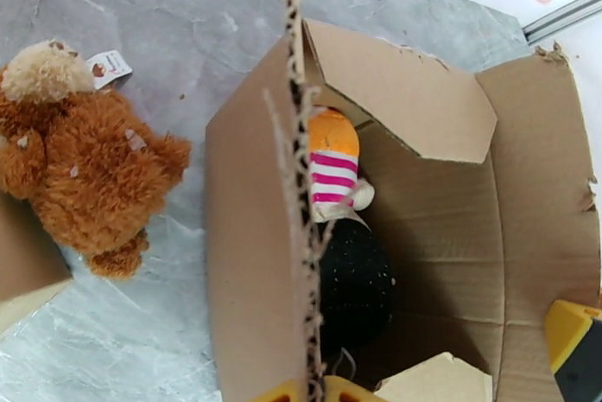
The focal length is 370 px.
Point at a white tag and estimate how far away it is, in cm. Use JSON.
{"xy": [106, 66], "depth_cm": 25.3}
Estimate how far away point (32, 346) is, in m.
0.21
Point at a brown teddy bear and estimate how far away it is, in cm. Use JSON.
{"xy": [72, 149], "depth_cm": 17.2}
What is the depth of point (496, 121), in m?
0.19
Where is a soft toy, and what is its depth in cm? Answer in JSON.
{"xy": [356, 281], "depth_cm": 21.7}
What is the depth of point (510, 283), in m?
0.20
